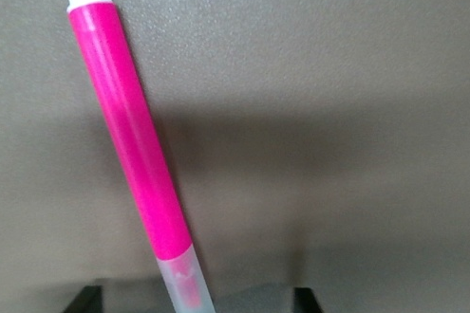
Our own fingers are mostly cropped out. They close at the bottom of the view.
my fingertips and the pink marker at [92, 11]: how far apart? Reply in plain English.
From the end effector fingertips to the pink marker at [92, 11] it is 12.3 cm.
